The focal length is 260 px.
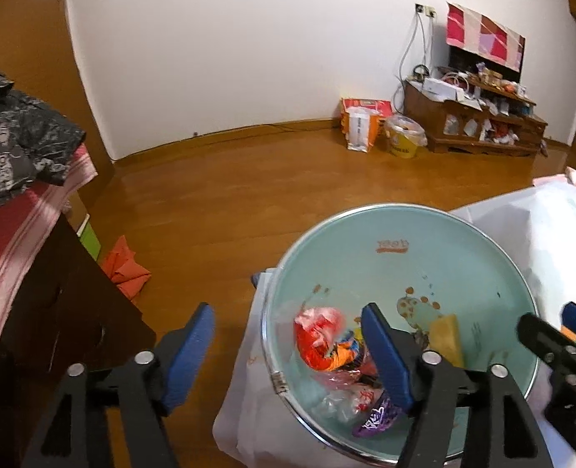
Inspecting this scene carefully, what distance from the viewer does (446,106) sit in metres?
1.257

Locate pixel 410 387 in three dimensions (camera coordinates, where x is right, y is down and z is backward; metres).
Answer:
(0.038, 0.046, -0.062)

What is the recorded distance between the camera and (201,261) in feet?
3.315

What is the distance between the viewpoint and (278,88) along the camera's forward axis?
1600 millimetres

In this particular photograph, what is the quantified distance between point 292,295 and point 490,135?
7.134 feet

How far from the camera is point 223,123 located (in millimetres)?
1750

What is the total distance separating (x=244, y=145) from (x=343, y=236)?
164.1 centimetres

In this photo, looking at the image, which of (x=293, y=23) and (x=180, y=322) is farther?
(x=293, y=23)

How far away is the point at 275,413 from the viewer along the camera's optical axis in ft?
0.926

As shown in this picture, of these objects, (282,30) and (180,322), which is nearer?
(180,322)

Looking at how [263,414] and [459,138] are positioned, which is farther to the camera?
[459,138]

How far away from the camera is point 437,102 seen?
1277 mm

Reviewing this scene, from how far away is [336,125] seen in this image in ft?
5.928

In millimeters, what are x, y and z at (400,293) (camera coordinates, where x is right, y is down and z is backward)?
(143, 74, -299)

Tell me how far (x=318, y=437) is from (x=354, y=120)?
157.2 centimetres

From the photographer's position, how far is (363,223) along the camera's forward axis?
0.236 metres

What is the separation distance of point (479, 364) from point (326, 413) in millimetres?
181
